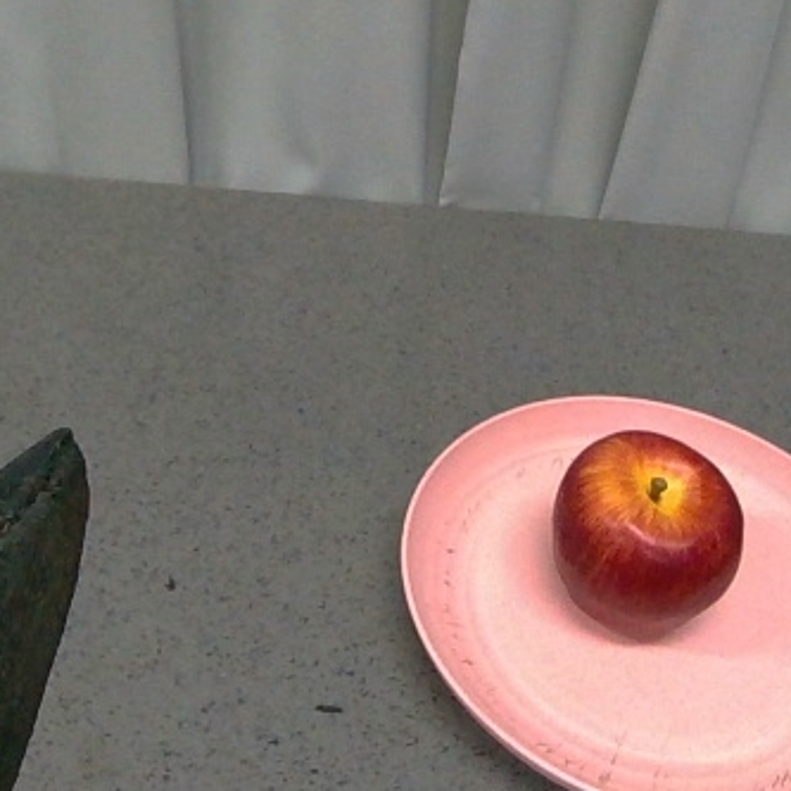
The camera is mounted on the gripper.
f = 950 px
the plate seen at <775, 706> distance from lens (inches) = 15.3
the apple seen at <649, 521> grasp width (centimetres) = 7.6
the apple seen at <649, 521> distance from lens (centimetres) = 38.1
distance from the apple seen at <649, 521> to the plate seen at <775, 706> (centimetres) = 9.6
